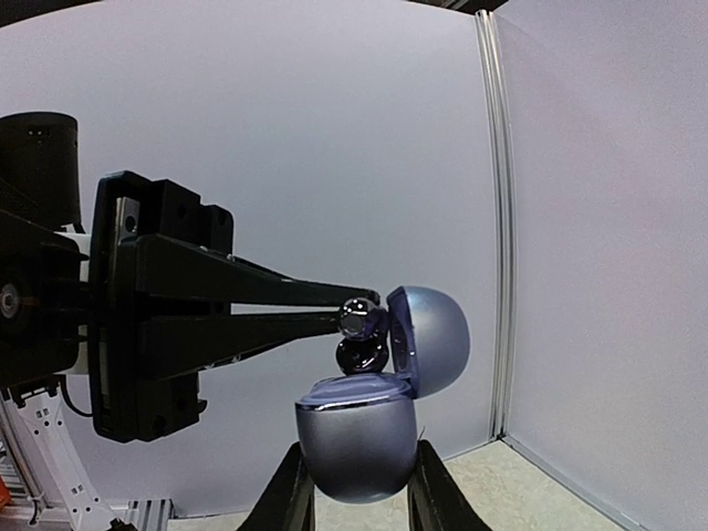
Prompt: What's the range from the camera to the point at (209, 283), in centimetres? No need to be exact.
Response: 11 centimetres

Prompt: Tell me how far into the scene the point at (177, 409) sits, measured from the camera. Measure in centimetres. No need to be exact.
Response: 13 centimetres

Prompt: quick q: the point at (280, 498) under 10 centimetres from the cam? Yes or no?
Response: yes

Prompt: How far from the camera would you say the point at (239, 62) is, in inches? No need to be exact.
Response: 21 inches

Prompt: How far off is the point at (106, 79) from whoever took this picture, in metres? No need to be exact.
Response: 0.47 metres

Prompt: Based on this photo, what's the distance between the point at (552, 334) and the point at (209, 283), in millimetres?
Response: 677 millimetres

